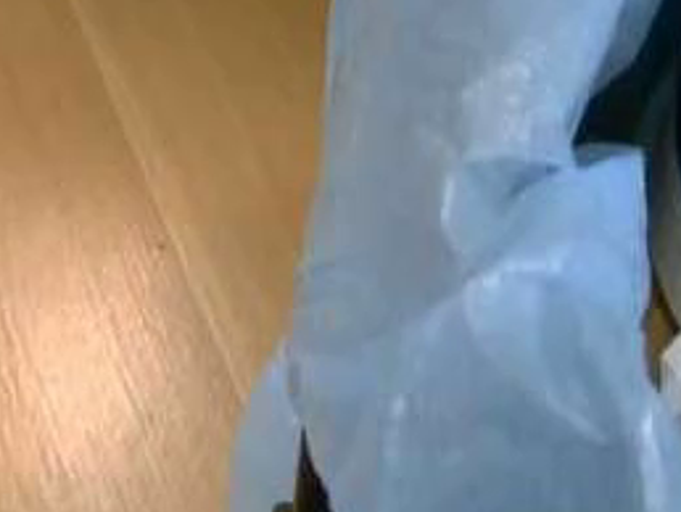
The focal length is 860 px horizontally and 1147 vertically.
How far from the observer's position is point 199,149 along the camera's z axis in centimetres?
40.5

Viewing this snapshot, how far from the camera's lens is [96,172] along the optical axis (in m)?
0.401

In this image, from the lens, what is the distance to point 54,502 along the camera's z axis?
14.50 inches

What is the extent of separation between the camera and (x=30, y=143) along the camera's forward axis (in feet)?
1.320

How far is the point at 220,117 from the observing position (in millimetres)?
409

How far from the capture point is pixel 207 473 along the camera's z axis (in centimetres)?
37.3

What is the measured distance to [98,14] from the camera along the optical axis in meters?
0.417

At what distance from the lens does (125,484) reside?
0.371 m
